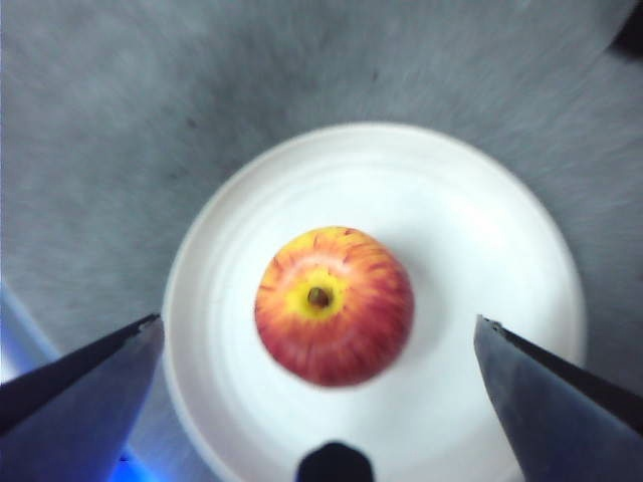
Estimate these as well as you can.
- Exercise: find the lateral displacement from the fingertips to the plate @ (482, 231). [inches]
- right: 3.2 in
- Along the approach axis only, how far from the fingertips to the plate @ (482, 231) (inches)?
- 4.4 in
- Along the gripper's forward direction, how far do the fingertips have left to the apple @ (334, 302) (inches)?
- 1.6 in
